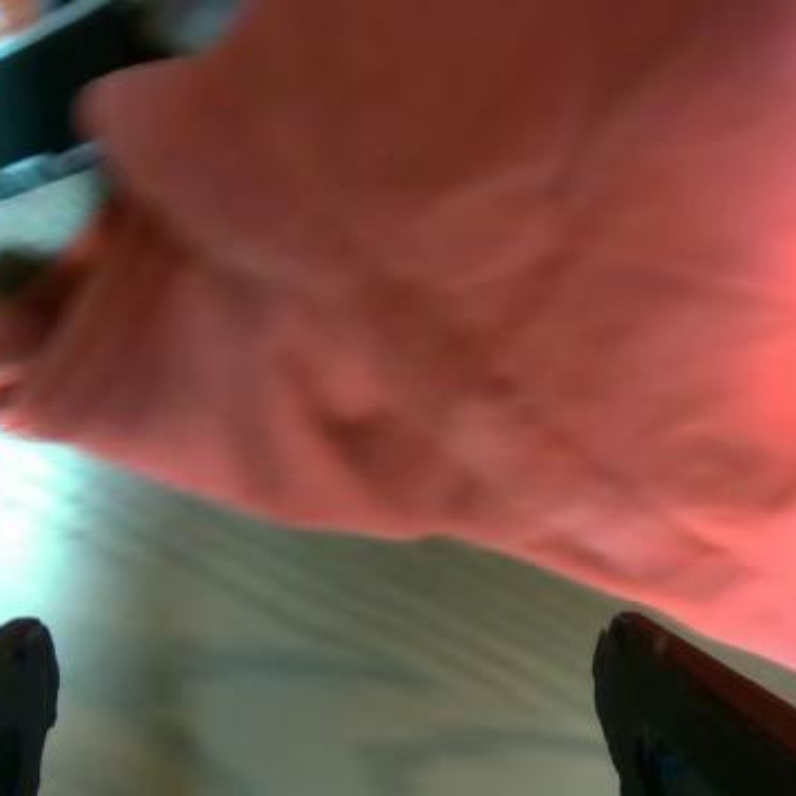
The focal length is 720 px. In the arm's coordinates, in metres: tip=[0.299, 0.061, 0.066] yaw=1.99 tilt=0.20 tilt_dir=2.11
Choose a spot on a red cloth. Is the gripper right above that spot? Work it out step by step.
Red cloth: at (556, 288)
Going straight down, the gripper lands at: (258, 408)
Error right in the picture ≈ 0.069 m
Error up in the picture ≈ 0.025 m
Picture right, in the arm's axes = (cos(yaw), sin(yaw)) = (cos(1.99), sin(1.99)) = (-0.407, 0.913)
Picture up, in the arm's axes = (-sin(yaw), cos(yaw)) = (-0.913, -0.407)
Move = error right × picture right + error up × picture up = 0.069 × (-0.407, 0.913) + 0.025 × (-0.913, -0.407) = (-0.051, 0.053) m
Goal = tip + move = (0.299, 0.061) + (-0.051, 0.053) = (0.248, 0.114) m
Length of the move = √((-0.051)² + 0.053²) = 0.074 m
Lined up (within 0.02 m)? 0.074 ≥ 0.02, so no
